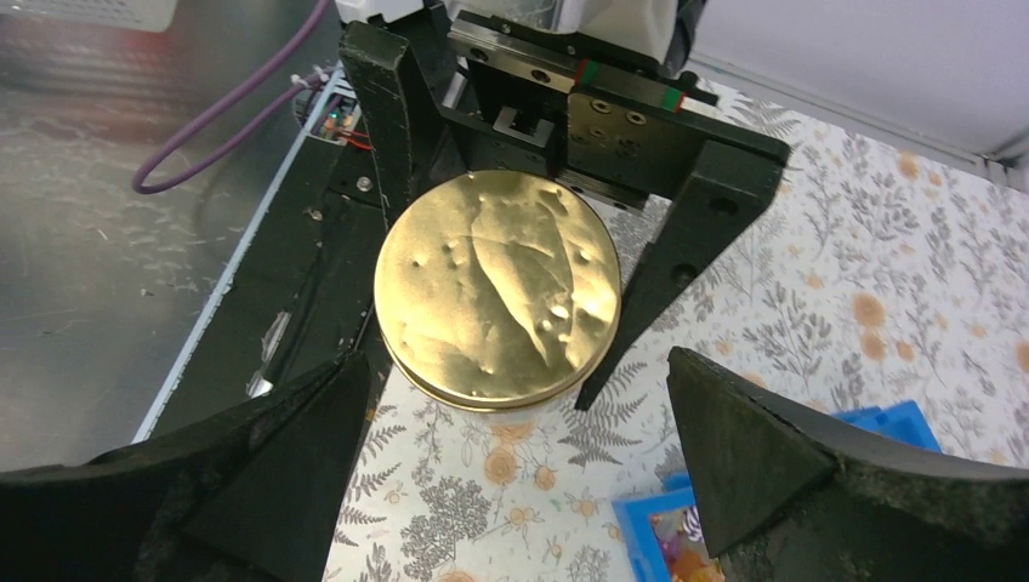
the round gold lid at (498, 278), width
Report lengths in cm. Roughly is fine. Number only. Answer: 8
